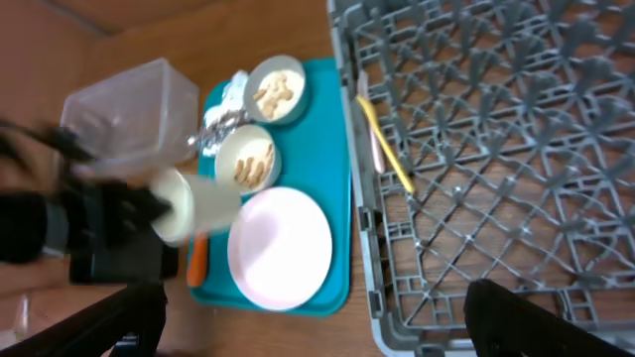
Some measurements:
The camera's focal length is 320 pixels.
<question>Looking down the gripper's axis, how far ahead of the tips is the yellow spoon located at (367, 107)? Use cm.</question>
<answer>37.4</answer>
<question>left or right to line up w/ the cup located at (205, 202)?</question>
<answer>left</answer>
<question>With respect to the gripper, is the yellow spoon located at (367, 107) located on the left or on the right?</question>
<answer>right</answer>
